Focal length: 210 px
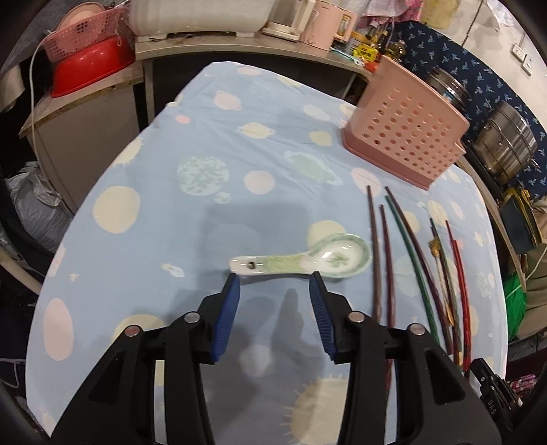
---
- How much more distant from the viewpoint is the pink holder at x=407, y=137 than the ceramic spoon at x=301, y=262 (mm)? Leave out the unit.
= 66
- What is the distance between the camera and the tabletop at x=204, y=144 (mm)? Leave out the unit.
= 211
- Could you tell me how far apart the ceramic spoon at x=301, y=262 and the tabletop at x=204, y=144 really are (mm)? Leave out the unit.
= 160
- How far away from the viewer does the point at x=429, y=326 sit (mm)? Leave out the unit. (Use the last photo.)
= 158
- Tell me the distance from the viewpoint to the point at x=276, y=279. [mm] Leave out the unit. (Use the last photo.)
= 155
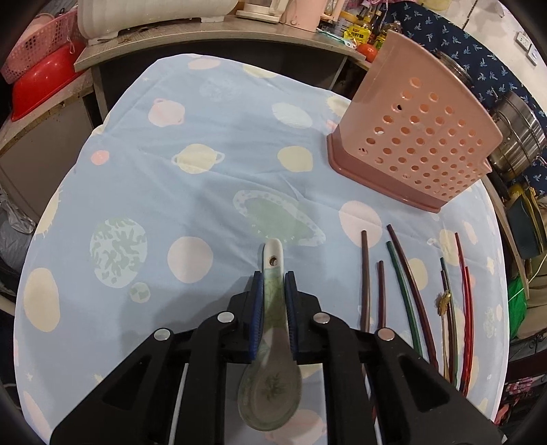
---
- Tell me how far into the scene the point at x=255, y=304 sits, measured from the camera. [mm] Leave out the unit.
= 85
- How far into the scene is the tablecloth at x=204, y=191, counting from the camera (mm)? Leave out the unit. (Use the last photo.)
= 152
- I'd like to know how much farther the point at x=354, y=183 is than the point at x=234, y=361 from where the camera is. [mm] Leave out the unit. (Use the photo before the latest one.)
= 123
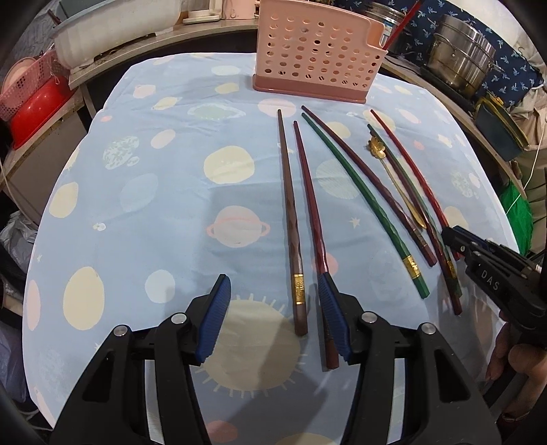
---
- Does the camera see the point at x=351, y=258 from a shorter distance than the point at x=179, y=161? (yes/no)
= Yes
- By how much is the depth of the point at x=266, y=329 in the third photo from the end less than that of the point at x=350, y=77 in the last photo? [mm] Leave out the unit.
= 107
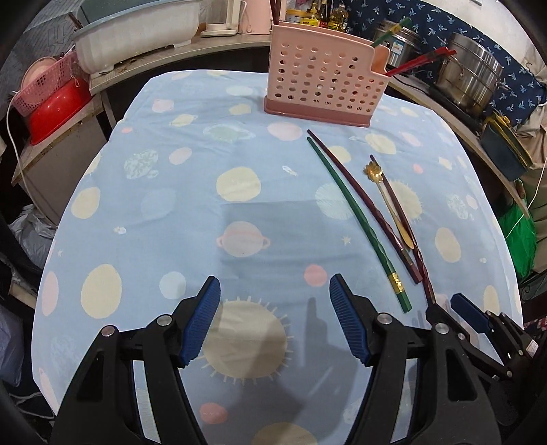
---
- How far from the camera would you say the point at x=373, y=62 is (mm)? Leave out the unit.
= 243
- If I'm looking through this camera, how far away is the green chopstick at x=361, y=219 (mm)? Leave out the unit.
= 199
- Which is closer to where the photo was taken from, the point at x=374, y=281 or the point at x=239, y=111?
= point at x=374, y=281
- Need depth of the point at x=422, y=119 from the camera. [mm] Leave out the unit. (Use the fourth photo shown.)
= 369
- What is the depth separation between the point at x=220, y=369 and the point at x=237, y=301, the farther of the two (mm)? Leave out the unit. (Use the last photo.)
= 31
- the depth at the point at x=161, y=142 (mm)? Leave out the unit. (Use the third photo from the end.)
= 164
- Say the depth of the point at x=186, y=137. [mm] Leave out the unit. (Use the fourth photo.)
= 248
